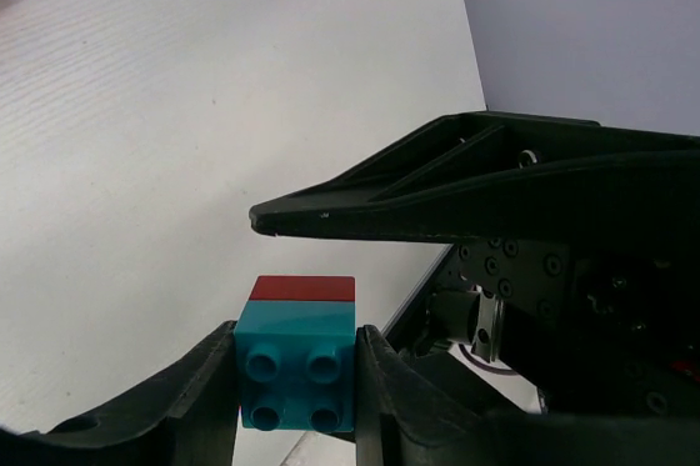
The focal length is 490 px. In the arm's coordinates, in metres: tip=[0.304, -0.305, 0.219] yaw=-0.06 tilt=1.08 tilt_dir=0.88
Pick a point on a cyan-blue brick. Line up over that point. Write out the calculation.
Cyan-blue brick: at (295, 346)
Going straight down, the gripper lands at: (52, 285)
Offset right in the image ~ -0.017 m (measured parallel to the ground, though from here the point appears right of the landing spot)
Offset up in the image ~ 0.002 m
Image right, in the arm's axes = (cos(yaw), sin(yaw)) = (cos(-0.06), sin(-0.06)) = (0.998, -0.060)
Image up, in the arm's axes = (-sin(yaw), cos(yaw)) = (0.060, 0.998)
Move = offset right * image right + offset up * image up = -0.017 * (0.998, -0.060) + 0.002 * (0.060, 0.998) = (-0.017, 0.003) m
New position = tip + move = (0.304, -0.305) + (-0.017, 0.003) = (0.287, -0.302) m
Length of the move = sqrt((-0.017)**2 + 0.003**2) = 0.017 m
Already lined up (within 0.02 m)? 0.017 < 0.02, so yes
